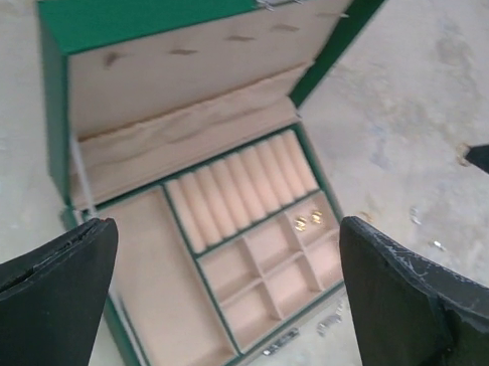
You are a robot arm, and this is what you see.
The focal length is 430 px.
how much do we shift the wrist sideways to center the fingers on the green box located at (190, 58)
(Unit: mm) Approximately 27 millimeters left.
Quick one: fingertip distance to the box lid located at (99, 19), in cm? About 10.3 centimeters from the box lid located at (99, 19).
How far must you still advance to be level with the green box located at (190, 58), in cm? Roughly 13.6 centimeters.
